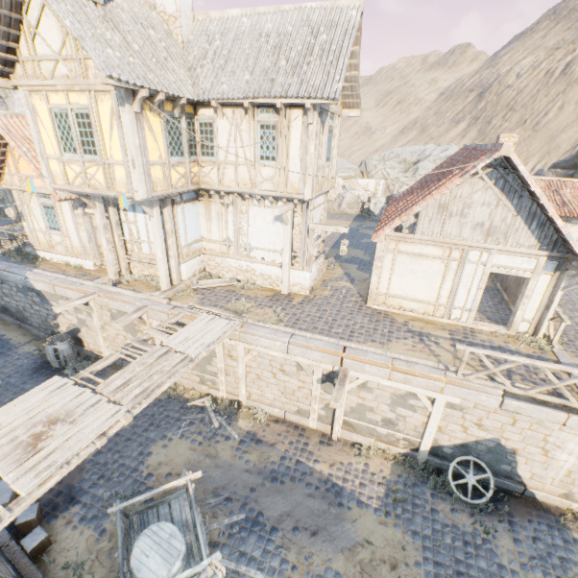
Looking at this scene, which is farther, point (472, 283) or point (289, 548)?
point (472, 283)

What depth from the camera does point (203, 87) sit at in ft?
34.8

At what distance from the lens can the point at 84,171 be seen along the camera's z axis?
9.98 metres

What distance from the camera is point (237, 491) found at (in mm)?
8885

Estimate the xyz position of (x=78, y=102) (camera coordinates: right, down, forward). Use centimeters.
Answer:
(-616, -547, 907)

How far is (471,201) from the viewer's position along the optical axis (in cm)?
953

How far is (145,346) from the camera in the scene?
914cm

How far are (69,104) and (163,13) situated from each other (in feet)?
17.3

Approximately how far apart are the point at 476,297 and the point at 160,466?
462 inches

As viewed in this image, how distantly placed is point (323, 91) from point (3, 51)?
30.1 ft

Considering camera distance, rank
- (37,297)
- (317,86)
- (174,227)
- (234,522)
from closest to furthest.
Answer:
(234,522) < (317,86) < (174,227) < (37,297)

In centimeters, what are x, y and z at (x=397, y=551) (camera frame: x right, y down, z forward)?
(271, 657, 768)

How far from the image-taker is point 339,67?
9393mm

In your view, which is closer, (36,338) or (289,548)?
(289,548)

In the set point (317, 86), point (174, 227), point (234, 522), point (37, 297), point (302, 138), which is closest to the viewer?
point (234, 522)

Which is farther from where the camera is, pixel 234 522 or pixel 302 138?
pixel 302 138

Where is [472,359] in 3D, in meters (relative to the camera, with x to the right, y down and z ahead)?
(5.71, 2.18, 9.45)

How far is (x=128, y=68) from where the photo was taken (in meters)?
8.23

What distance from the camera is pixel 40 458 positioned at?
5.89m

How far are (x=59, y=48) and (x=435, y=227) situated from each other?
1224cm

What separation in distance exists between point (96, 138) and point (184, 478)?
9.77m

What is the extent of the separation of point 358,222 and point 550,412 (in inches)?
781

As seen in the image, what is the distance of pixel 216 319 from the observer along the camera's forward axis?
10499 mm
